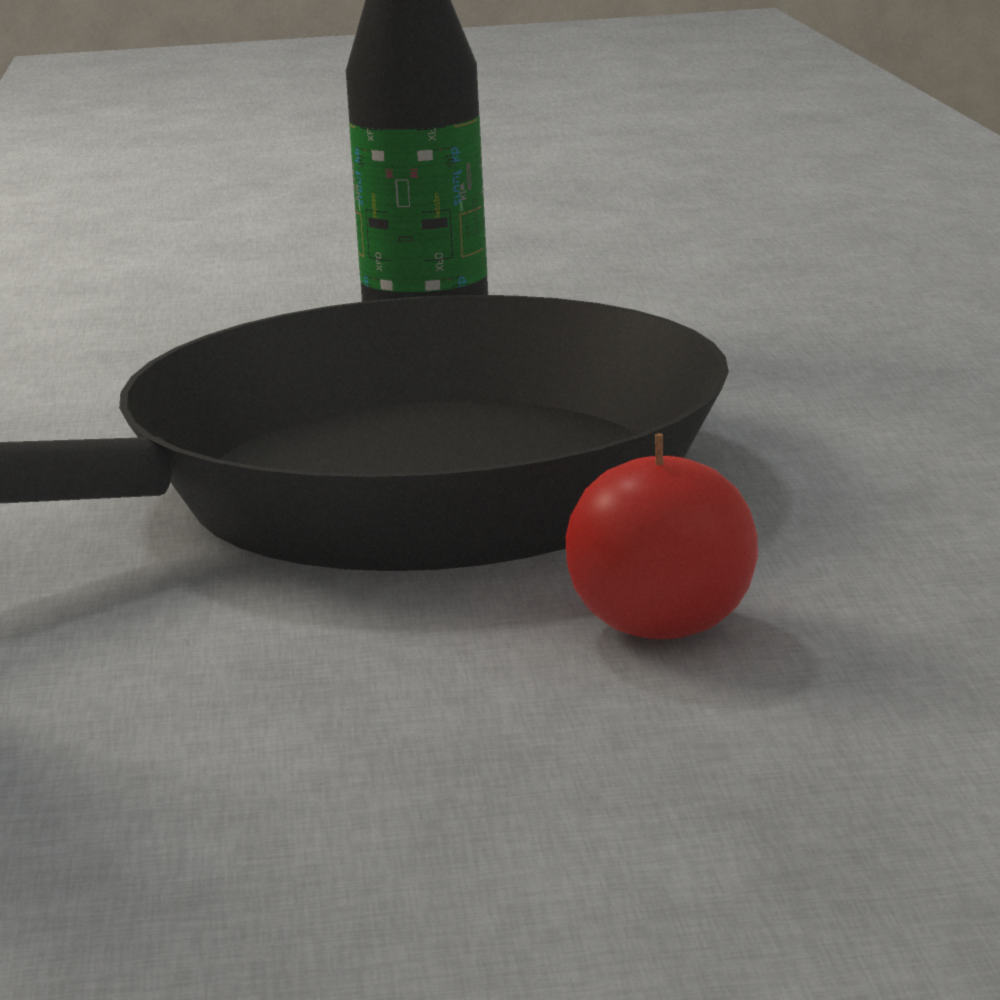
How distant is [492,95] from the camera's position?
5.661 feet

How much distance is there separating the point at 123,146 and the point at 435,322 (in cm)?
68.2

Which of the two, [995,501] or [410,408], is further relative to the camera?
[410,408]

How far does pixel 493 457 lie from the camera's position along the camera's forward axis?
2.971 feet

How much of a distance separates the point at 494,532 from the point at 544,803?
0.585 feet

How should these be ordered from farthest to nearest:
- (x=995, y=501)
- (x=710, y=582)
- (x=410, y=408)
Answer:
(x=410, y=408)
(x=995, y=501)
(x=710, y=582)

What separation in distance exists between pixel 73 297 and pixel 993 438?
0.526m

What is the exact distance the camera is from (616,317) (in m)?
0.956

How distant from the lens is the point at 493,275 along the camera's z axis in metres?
1.200

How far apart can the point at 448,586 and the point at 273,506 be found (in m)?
0.069

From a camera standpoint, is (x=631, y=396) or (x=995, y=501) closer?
(x=995, y=501)

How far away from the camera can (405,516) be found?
0.782 meters

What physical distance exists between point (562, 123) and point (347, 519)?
86.8cm

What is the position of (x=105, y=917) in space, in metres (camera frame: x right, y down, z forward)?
(-0.104, 0.110, 0.585)

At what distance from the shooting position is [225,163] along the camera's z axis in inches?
59.95

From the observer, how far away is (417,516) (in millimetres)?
782

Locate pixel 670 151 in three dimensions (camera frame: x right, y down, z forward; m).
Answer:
(0.115, -0.234, 1.491)

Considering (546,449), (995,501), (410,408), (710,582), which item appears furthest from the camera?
(410,408)

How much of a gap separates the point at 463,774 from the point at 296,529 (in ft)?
0.573

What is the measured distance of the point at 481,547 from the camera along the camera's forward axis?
31.43 inches

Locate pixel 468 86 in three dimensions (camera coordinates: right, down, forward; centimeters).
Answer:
(-1.4, -18.6, 100.1)

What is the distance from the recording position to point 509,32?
2032mm
